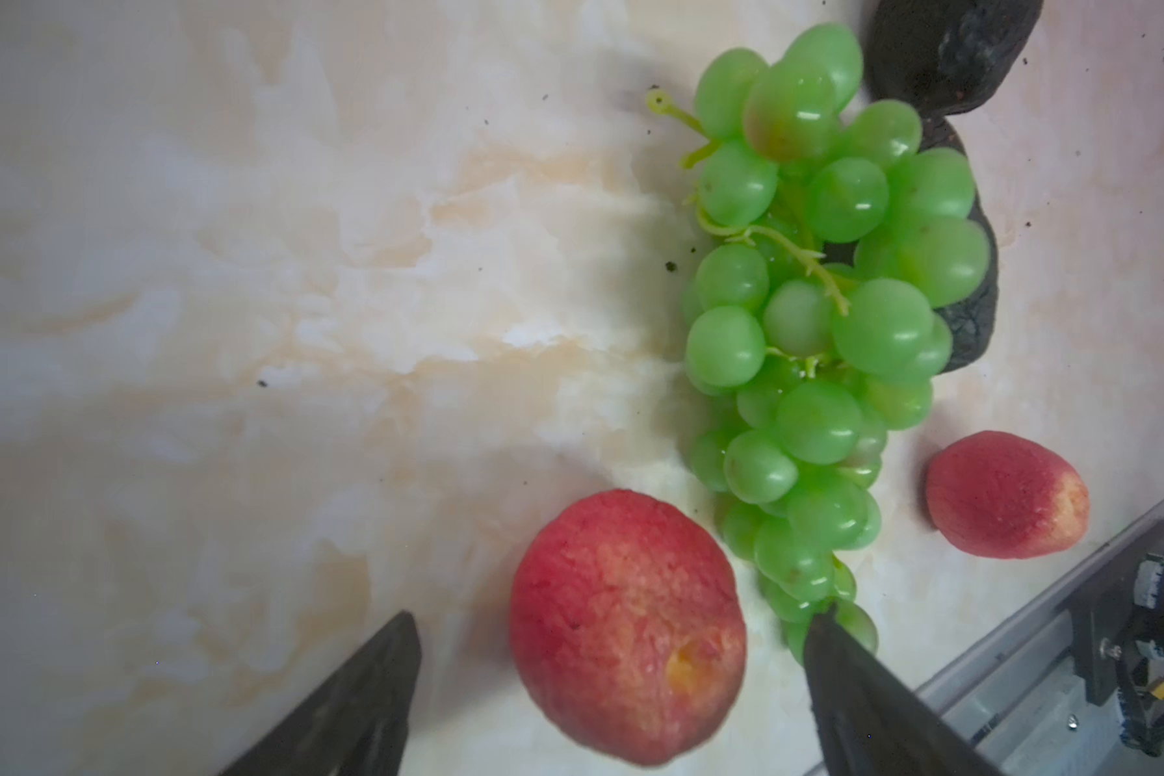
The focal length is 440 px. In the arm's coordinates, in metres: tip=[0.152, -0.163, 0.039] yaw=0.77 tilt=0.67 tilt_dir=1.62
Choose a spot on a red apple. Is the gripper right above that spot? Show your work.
Red apple: at (628, 628)
Where the gripper would land: (604, 642)
Offset right in the image ≈ 0.001 m
Offset up in the image ≈ 0.006 m
Image right, in the arm's axes = (cos(yaw), sin(yaw)) = (cos(0.77), sin(0.77)) = (0.718, 0.696)
Image up, in the arm's axes = (-sin(yaw), cos(yaw)) = (-0.696, 0.718)
Move = offset right * image right + offset up * image up = 0.001 * (0.718, 0.696) + 0.006 * (-0.696, 0.718) = (-0.003, 0.005) m
Goal = tip + move = (0.152, -0.163) + (-0.003, 0.005) = (0.149, -0.158) m
Length of the move = sqrt((-0.003)^2 + 0.005^2) = 0.006 m
Lined up (within 0.02 m)? 0.006 < 0.02, so yes
